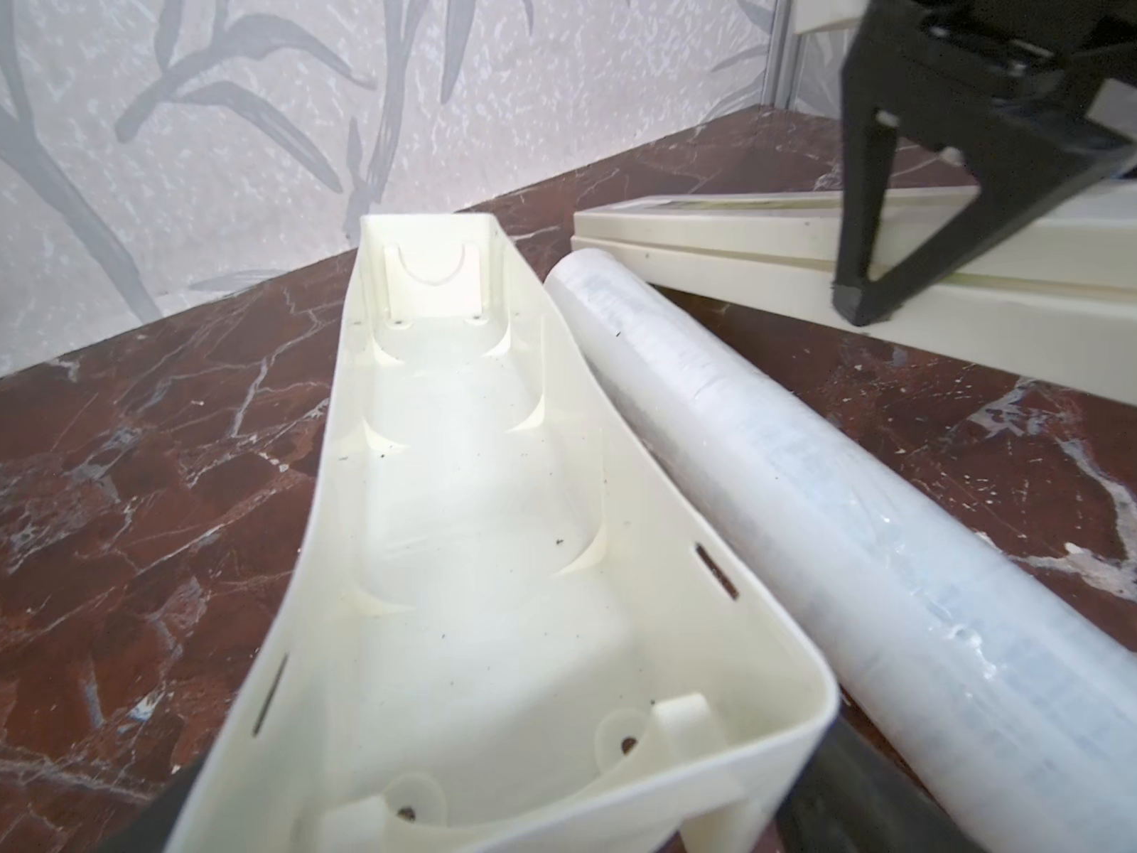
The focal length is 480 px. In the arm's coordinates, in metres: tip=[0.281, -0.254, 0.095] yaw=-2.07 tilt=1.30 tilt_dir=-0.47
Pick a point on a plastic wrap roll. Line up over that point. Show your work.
Plastic wrap roll: pixel (1060, 748)
Going straight down, the gripper lands at: (566, 805)
Error right in the image: about 0.113 m
Error up in the image: about -0.004 m
Image right, in the arm's axes = (cos(yaw), sin(yaw)) = (cos(-2.07), sin(-2.07)) = (-0.479, -0.878)
Image up, in the arm's axes = (-sin(yaw), cos(yaw)) = (0.878, -0.479)
Move = error right * image right + error up * image up = 0.113 * (-0.479, -0.878) + (-0.004) * (0.878, -0.479) = (-0.058, -0.097) m
Goal = tip + move = (0.281, -0.254) + (-0.058, -0.097) = (0.223, -0.351) m
Length of the move = sqrt((-0.058)^2 + (-0.097)^2) = 0.113 m
Lined up already (within 0.02 m)? 0.113 >= 0.02, so no
